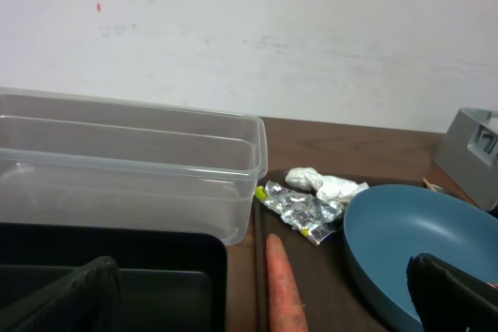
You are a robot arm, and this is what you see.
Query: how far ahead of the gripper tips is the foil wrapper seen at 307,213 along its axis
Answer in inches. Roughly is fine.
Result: About 9 inches along the axis.
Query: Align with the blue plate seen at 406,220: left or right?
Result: The blue plate seen at 406,220? right.
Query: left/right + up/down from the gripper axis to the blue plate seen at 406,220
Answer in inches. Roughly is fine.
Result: The in-plane displacement from the gripper axis to the blue plate seen at 406,220 amounts to 7 inches to the right and 6 inches down.
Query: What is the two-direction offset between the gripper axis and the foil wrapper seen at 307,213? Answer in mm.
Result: You'd move 48 millimetres to the right and 133 millimetres down.
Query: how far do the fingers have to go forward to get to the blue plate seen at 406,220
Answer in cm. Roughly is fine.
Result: 23 centimetres forward.
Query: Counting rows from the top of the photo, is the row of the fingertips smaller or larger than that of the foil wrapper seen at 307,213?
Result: The row number is larger for the fingertips.
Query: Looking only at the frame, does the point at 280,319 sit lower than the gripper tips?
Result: Yes.
